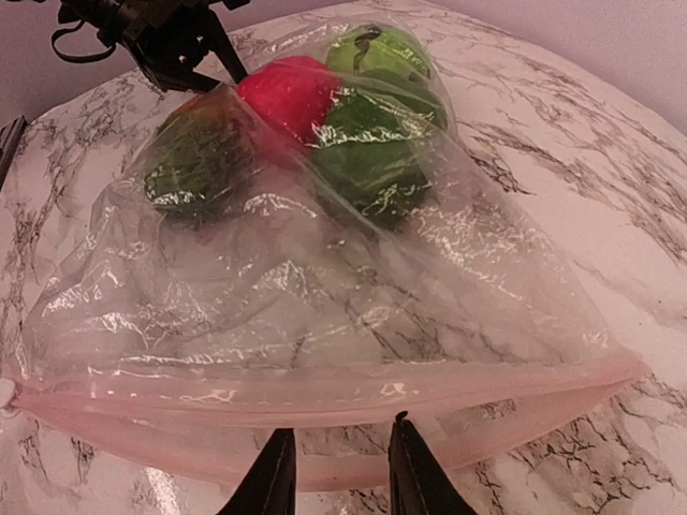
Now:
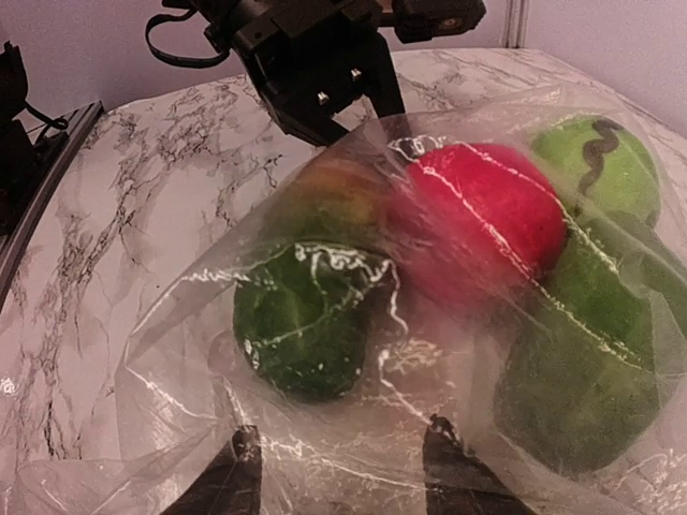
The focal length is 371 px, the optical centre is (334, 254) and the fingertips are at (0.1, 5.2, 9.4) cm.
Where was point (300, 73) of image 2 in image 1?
[165, 46]
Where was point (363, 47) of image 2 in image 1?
[201, 21]
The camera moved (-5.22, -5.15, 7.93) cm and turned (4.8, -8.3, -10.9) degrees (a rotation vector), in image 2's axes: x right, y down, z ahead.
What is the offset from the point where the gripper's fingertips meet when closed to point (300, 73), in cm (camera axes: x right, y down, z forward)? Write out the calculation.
Match in image 1: (165, 46)
Lens distortion: too large to triangulate
Depth ≈ 16.6 cm
Right of the camera ≈ -1.7 cm
Down from the camera ≈ -8.8 cm
From the fingertips = (right, down, depth) − fingertips = (-1.7, -8.8, 16.6) − (0.1, 5.2, 9.4) = (-1.8, -14.0, 7.2) cm
Between the fingers? no
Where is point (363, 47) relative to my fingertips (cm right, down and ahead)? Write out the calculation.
Match in image 1: (201, 21)
Lens distortion: too large to triangulate
Depth ≈ 16.7 cm
Right of the camera ≈ 1.4 cm
Down from the camera ≈ -10.4 cm
From the fingertips = (right, down, depth) − fingertips = (1.4, -10.4, 16.7) − (0.1, 5.2, 9.4) = (1.3, -15.6, 7.3) cm
Between the fingers? no
